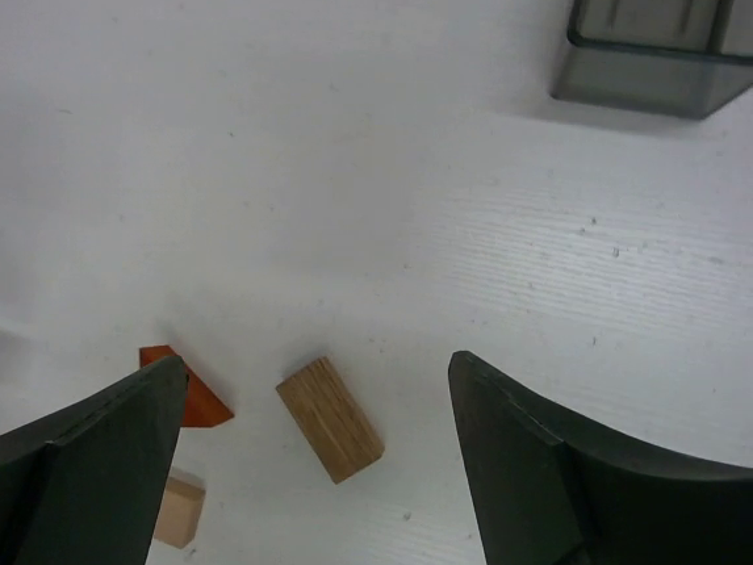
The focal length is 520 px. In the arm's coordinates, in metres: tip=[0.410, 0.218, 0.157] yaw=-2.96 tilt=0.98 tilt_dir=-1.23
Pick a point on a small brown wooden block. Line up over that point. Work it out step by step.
Small brown wooden block: at (334, 423)
Spot straight below the gripper: (383, 353)
Error right in the picture ≈ -0.024 m
Error up in the picture ≈ -0.035 m
Picture right, in the arm's axes = (cos(yaw), sin(yaw)) = (cos(-2.96), sin(-2.96)) = (-0.984, -0.181)
Picture up, in the arm's axes = (-sin(yaw), cos(yaw)) = (0.181, -0.984)
Move = error right × picture right + error up × picture up = -0.024 × (-0.984, -0.181) + (-0.035) × (0.181, -0.984) = (0.017, 0.039) m
Target = tip + move = (0.410, 0.218) + (0.017, 0.039) = (0.427, 0.257) m
Distance to move = √(0.017² + 0.039²) = 0.043 m
Lined up before the move (within 0.02 m)? 0.043 ≥ 0.02, so no
